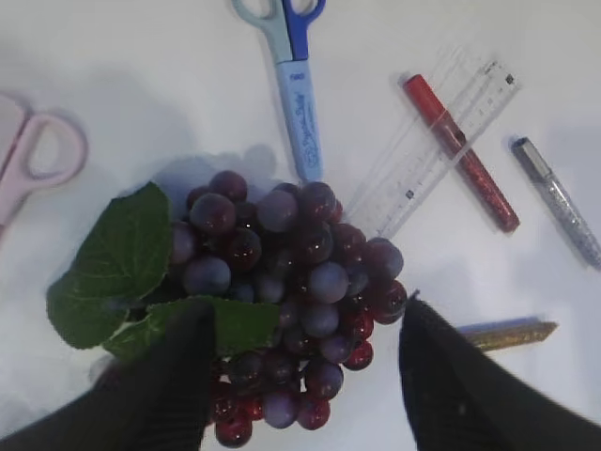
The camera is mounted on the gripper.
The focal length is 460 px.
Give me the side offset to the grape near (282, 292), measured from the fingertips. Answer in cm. Just about 1.2 cm left.
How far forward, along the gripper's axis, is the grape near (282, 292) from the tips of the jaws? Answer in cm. Looks like 8.8 cm.
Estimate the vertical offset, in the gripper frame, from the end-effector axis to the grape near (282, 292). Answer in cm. Move 4.2 cm down.
